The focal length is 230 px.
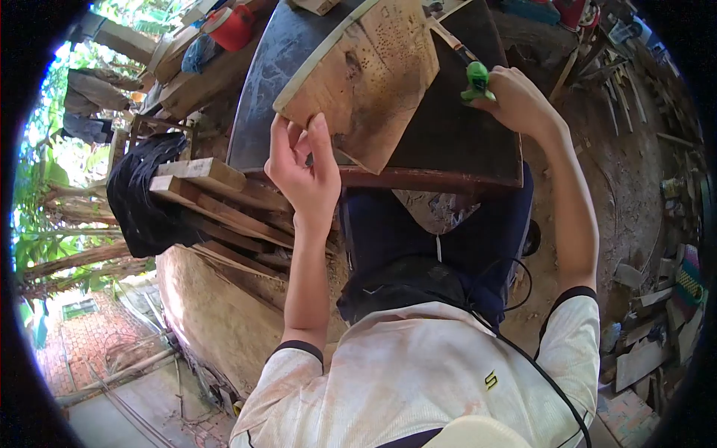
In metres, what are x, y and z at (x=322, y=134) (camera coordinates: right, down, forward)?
(-0.041, -0.097, 0.213)

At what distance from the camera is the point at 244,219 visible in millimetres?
608

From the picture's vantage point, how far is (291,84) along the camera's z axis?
0.572ft

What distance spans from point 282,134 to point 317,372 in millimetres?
334

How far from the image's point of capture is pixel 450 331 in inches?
13.11

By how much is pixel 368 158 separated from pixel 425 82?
18.6 centimetres

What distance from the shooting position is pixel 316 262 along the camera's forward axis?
317 mm

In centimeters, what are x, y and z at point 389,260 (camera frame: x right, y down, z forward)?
(5.9, 6.5, 51.0)

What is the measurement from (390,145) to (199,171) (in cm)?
36.1

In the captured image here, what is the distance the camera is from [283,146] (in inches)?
8.19

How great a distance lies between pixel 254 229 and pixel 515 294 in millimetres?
1252

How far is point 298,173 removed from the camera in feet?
0.737

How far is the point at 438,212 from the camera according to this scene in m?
1.053

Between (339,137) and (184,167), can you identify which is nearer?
(339,137)

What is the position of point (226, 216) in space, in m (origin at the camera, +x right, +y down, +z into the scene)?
(-0.367, -0.041, 0.537)

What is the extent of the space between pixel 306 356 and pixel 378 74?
0.415 m

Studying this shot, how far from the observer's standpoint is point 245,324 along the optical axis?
1300 millimetres

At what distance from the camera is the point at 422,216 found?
107.0 centimetres

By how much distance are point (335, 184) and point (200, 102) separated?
4.752 ft
